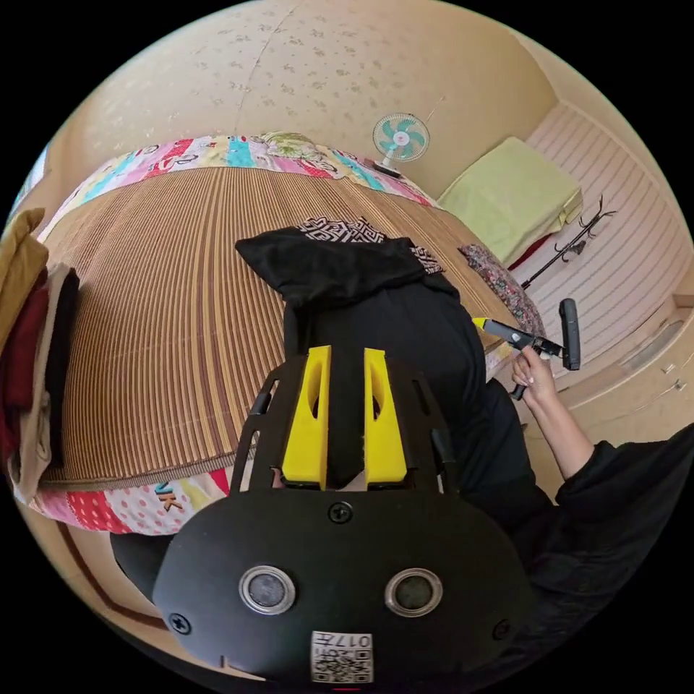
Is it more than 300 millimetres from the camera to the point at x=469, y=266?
Yes
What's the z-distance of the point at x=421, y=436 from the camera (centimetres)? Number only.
7
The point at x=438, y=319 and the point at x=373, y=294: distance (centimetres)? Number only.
14
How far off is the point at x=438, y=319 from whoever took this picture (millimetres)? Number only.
366
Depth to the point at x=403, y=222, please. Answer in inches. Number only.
24
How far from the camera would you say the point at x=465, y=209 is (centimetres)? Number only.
147
